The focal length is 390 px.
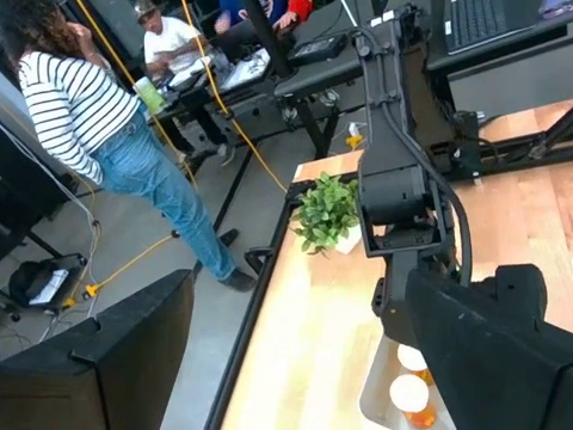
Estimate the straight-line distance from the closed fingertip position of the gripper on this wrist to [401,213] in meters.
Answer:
0.28

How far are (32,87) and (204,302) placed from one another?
4.523 feet

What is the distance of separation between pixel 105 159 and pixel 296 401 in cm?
123.2

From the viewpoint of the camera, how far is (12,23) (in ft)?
4.07

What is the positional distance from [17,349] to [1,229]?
1325 mm

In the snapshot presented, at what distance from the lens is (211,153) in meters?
3.28

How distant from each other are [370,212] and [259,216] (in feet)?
7.02

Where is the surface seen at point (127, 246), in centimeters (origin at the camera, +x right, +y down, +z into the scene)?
(-128.7, 25.5, 303.9)

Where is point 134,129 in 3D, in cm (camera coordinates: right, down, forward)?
(-61.4, -34.4, 152.1)

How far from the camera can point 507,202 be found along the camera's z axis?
2.271ft

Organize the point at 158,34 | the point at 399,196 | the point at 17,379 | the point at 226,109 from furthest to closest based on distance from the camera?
the point at 158,34 > the point at 226,109 > the point at 399,196 > the point at 17,379

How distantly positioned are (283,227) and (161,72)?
7.069ft

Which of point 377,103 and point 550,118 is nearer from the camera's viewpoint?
point 377,103

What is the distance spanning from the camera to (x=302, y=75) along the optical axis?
3.758 feet

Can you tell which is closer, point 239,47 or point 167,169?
point 167,169

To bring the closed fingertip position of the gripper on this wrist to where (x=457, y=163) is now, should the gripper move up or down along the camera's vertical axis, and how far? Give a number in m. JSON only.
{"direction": "up", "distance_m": 0.120}

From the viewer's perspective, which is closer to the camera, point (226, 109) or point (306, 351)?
point (306, 351)

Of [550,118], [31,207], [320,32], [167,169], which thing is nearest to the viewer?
[550,118]

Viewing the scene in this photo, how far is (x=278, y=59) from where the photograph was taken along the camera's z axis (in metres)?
1.16

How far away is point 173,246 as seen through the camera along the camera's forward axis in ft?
8.95

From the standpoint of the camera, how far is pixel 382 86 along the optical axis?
1.277 ft

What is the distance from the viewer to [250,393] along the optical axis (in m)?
0.66

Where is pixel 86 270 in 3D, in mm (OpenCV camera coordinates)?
(-1660, 461, 3095)

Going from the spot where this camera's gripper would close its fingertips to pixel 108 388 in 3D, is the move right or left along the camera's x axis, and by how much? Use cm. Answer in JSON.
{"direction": "left", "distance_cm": 3.2}

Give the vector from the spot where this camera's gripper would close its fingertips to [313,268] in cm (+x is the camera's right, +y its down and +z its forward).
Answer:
(5.1, 9.0, 69.4)

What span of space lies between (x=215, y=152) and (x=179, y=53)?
3.148ft

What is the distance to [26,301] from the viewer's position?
2.99 m
